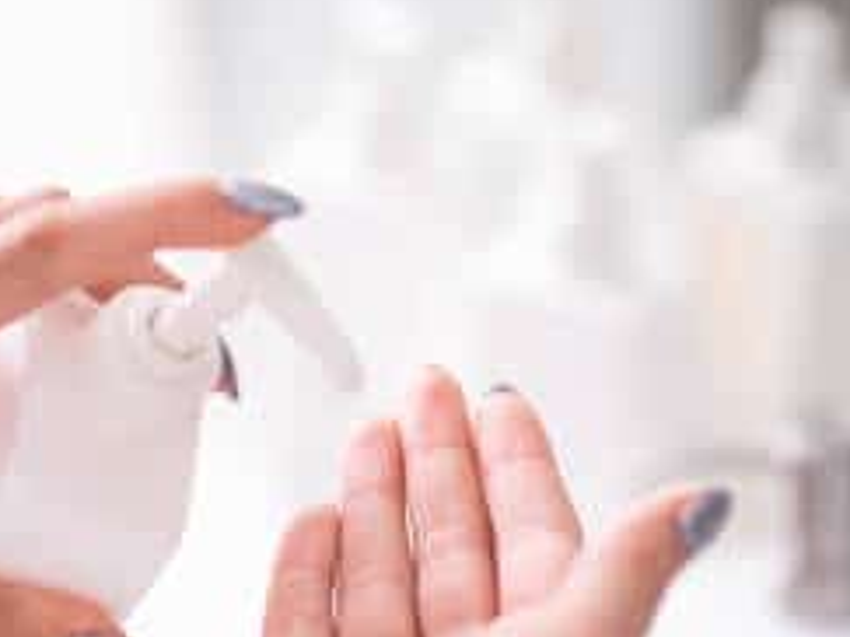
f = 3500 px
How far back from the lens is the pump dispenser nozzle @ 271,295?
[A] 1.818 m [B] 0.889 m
B
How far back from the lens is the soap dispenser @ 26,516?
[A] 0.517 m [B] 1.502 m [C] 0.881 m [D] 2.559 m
C
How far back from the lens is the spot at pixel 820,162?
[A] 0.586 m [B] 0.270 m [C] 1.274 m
C
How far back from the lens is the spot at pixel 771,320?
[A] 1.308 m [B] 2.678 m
A
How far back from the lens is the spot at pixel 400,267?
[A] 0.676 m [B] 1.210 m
B
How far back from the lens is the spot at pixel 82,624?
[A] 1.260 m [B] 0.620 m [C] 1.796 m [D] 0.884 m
D
